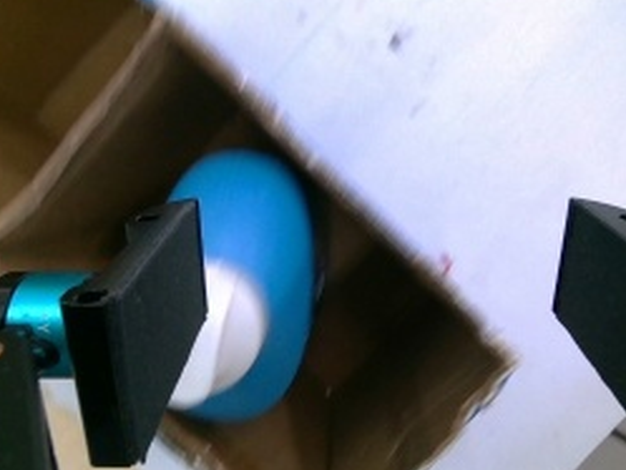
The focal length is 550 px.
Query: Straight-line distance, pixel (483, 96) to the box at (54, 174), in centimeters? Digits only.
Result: 24.3
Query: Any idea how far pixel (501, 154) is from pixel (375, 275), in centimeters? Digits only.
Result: 10.4
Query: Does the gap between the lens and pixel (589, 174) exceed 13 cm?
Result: yes
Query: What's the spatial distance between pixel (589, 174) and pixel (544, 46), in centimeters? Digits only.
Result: 8.1
